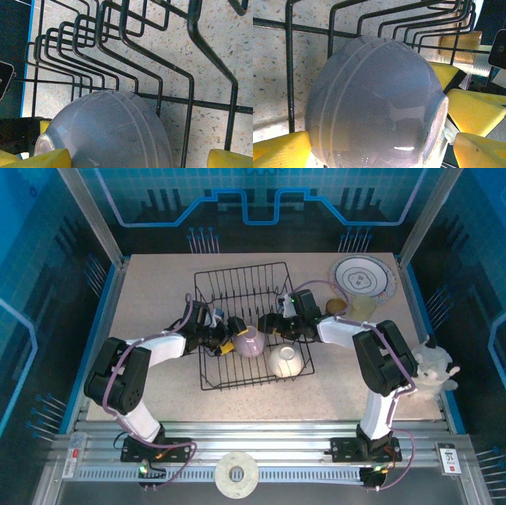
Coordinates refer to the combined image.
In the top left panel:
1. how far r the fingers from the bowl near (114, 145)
1.6 centimeters
